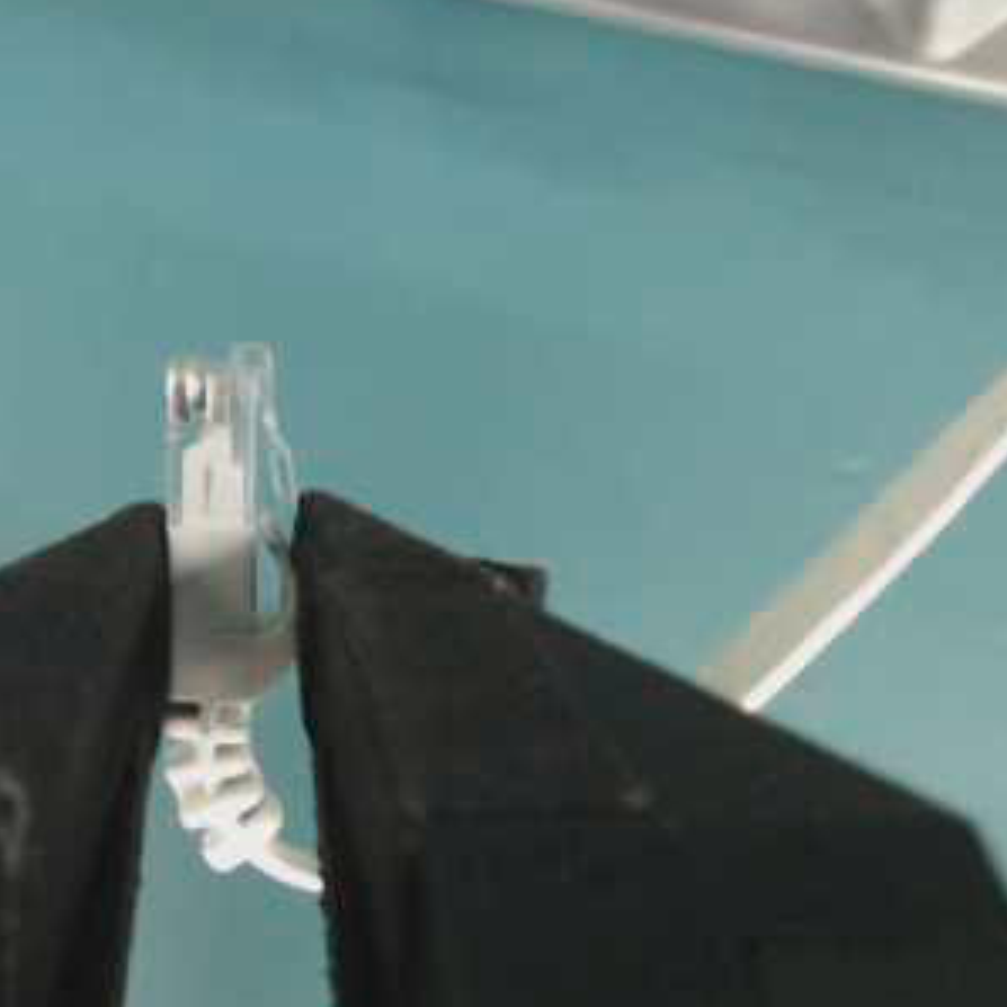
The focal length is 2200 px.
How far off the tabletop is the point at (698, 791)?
160 millimeters
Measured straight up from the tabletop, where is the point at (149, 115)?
0 millimeters
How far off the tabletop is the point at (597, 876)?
168 millimeters
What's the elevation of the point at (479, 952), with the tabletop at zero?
173 millimeters
